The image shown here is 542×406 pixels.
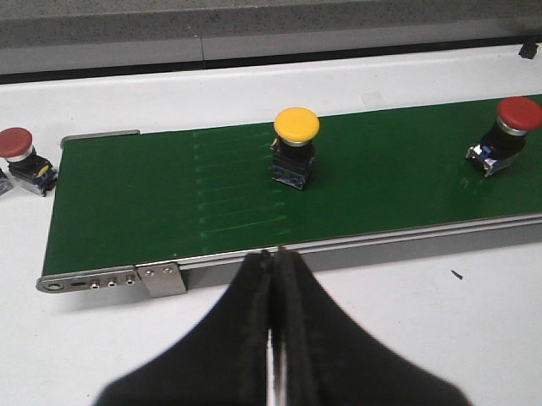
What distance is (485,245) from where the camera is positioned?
1.471ft

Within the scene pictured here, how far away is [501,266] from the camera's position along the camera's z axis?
0.435 metres

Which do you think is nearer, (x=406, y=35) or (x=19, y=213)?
(x=19, y=213)

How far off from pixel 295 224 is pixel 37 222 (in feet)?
0.924

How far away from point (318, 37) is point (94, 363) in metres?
0.481

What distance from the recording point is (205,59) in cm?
59.3

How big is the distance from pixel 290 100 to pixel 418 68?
202 mm

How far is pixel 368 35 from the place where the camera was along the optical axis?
0.599m

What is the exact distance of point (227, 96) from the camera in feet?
1.858

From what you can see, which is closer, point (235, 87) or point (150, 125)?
point (150, 125)

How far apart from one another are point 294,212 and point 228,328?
12.08 inches

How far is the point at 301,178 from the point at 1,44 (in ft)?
1.379

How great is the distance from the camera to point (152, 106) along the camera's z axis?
0.550 meters

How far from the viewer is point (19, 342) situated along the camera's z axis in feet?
1.234

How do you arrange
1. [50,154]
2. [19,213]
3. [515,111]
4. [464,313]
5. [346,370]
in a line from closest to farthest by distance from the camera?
[346,370], [515,111], [464,313], [19,213], [50,154]

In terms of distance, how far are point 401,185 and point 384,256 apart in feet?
0.271

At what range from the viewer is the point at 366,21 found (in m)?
0.563

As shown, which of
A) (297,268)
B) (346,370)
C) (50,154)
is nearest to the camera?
(346,370)

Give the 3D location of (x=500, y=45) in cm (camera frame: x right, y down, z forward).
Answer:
(35.5, -21.6, 64.8)

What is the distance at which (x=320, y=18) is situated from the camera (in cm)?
54.7

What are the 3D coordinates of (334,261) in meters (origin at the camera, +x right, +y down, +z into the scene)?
(0.066, 0.081, 0.433)

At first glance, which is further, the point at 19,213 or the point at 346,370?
the point at 19,213

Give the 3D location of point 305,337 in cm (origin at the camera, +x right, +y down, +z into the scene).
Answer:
(0.6, 2.7, 7.4)
